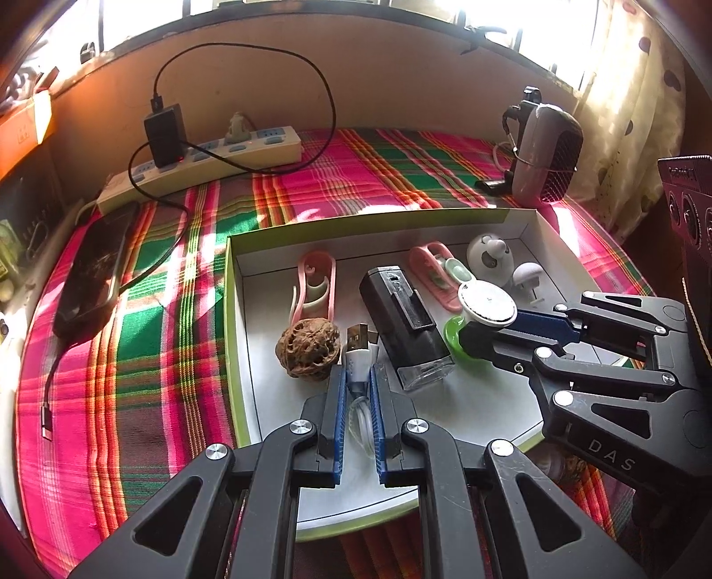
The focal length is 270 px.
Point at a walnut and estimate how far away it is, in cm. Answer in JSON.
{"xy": [307, 348], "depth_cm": 11.3}
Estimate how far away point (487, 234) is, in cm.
18.0
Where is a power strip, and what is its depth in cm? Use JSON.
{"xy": [268, 147], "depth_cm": 24.7}
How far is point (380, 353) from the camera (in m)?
0.141
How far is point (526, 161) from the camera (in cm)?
22.7
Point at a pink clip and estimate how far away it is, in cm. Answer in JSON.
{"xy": [423, 262], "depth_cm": 16.4}
